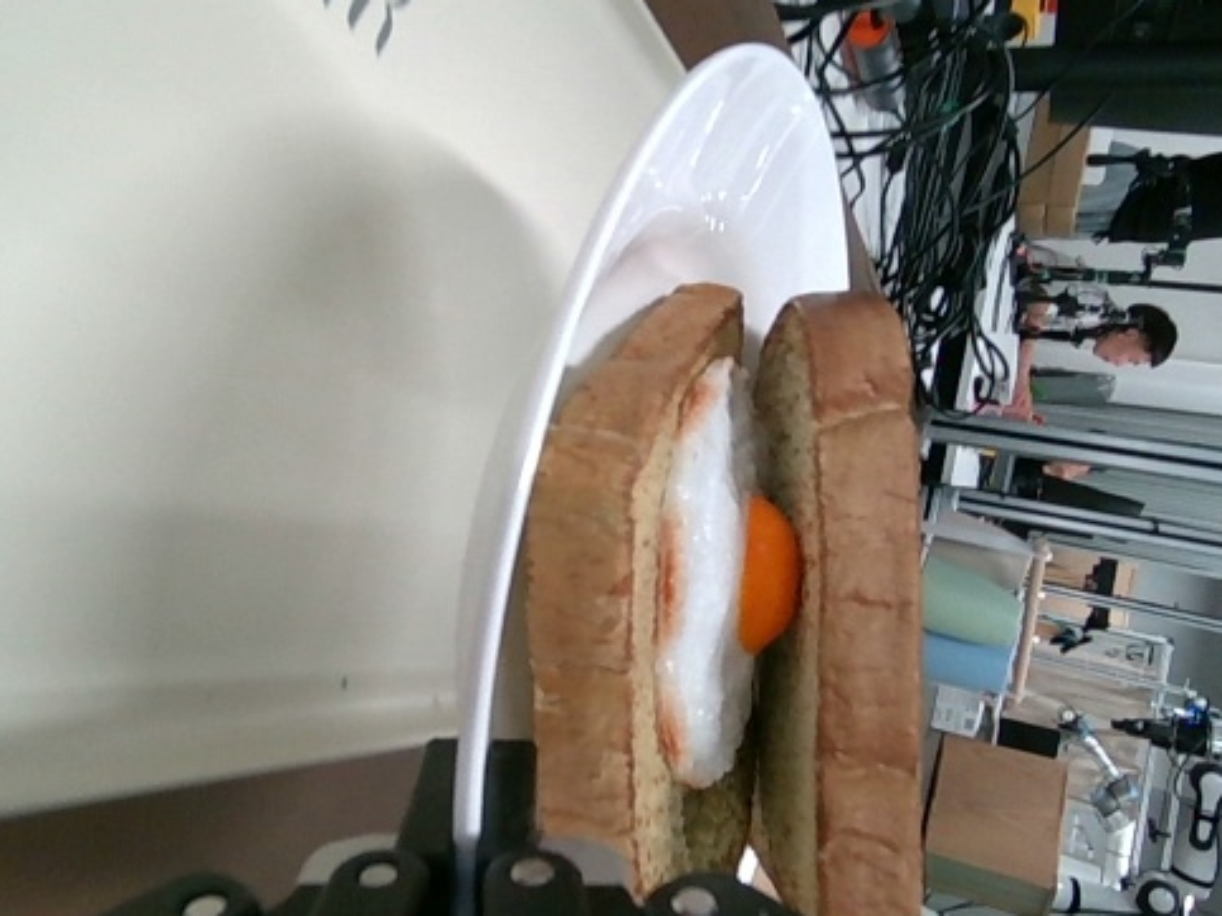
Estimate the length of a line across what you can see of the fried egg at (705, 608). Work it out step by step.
True size ≈ 8.4 cm
Opposite edges: (703, 788), (708, 365)
Apparent size = √((708 − 703)² + (788 − 365)²) = 423 px
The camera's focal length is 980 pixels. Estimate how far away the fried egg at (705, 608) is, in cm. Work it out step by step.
Distance = focal length × true size ÷ apparent size = 980 × 8.4 ÷ 423 = 19.5 cm
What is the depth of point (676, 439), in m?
0.178
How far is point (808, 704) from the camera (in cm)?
18.1
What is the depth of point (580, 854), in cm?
13.8
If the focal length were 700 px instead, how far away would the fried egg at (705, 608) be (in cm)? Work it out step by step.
Distance = focal length × true size ÷ apparent size = 700 × 8.4 ÷ 423 = 13.9 cm
